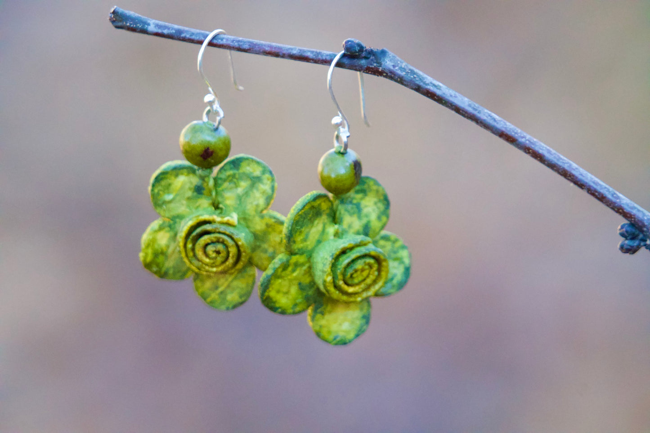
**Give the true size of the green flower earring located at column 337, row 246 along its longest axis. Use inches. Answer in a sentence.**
Tip to tip, the green flower earring located at column 337, row 246 measures about 2.2 inches.

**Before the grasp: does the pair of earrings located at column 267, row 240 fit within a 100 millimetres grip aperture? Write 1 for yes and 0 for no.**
1

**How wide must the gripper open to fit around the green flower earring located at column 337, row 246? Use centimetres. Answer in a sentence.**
The green flower earring located at column 337, row 246 is roughly 2.4 centimetres across.

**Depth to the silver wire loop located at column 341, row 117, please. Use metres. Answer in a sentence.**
Relative to the camera, the silver wire loop located at column 341, row 117 sits at a depth of 0.154 metres.

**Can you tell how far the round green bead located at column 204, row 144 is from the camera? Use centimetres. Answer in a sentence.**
The estimated depth of the round green bead located at column 204, row 144 from the camera is 15.3 centimetres.

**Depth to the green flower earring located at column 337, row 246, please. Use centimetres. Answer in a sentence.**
The green flower earring located at column 337, row 246 is at a depth of 15.2 centimetres.

